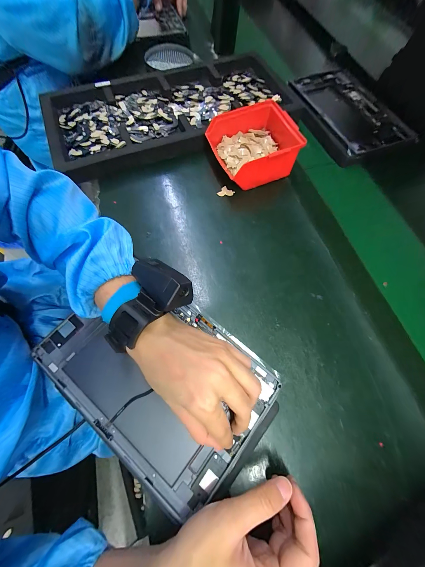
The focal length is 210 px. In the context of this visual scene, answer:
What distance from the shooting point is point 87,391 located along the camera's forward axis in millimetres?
240

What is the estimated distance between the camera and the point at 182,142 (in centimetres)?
38.3

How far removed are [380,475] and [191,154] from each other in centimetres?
53.2

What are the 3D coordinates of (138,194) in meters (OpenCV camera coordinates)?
(-0.132, -0.159, 0.371)

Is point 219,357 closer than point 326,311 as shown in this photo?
Yes

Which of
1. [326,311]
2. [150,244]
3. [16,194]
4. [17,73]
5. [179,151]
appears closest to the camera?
[16,194]

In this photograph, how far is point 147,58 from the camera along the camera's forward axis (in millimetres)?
494

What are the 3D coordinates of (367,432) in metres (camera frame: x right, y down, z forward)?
(0.190, 0.182, 0.254)

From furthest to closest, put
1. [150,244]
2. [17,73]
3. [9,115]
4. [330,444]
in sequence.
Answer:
1. [9,115]
2. [17,73]
3. [150,244]
4. [330,444]

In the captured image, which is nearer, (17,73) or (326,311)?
(326,311)

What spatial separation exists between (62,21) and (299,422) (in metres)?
0.81

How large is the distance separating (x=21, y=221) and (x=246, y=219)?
30.5cm

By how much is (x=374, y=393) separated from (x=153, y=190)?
45.2 cm

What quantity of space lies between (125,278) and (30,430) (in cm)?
24.5

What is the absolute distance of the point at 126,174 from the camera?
37.3 cm

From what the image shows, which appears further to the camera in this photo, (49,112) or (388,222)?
(49,112)

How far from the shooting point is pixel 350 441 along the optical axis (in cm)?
25.1

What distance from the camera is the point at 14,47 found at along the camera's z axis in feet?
1.37

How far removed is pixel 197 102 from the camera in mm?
449

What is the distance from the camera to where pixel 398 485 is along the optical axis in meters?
0.23

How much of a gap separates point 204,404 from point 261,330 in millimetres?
158

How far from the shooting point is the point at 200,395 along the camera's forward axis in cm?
16.7

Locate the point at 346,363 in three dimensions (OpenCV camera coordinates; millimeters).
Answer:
(181, 108, 281)
